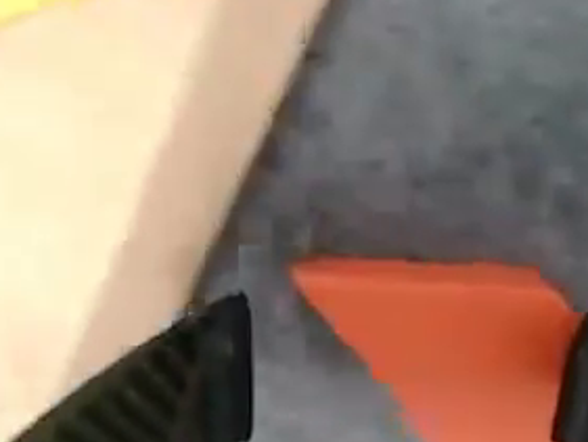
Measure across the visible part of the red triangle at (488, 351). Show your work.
Actual span ≈ 2.6 cm
Endpoints: (409, 417), (559, 294)
Span in the image = √((559 − 409)² + (417 − 294)²) = 194 px
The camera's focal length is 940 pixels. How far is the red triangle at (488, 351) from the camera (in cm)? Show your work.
Distance from the camera = focal length × actual span ÷ span in the image = 940 × 2.6 ÷ 194 = 12.6 cm
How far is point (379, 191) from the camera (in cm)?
12.1
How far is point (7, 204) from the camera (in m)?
0.12
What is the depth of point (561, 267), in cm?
12.5
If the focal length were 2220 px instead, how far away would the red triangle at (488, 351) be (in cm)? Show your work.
Distance from the camera = focal length × actual span ÷ span in the image = 2220 × 2.6 ÷ 194 = 29.8 cm
